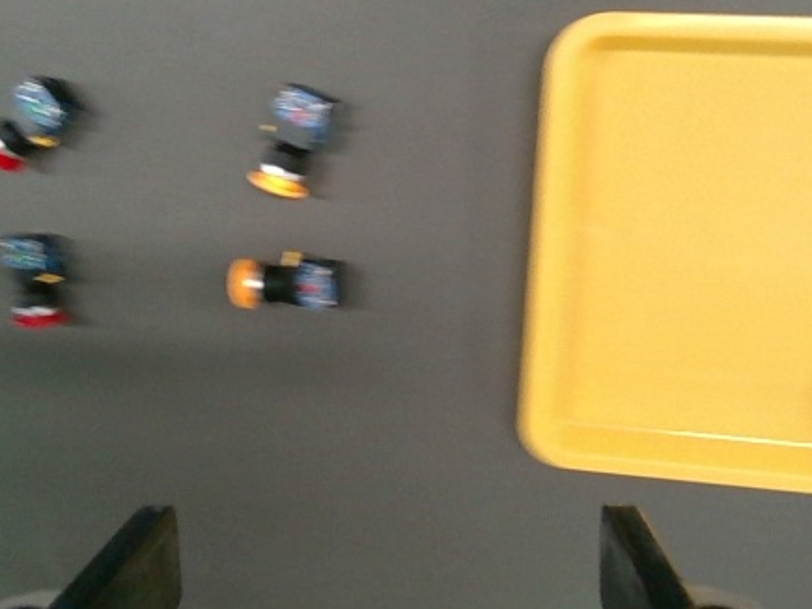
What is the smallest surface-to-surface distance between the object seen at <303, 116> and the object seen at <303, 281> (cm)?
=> 4.7
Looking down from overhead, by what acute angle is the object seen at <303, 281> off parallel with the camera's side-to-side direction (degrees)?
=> 3
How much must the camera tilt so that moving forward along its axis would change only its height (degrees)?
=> 22
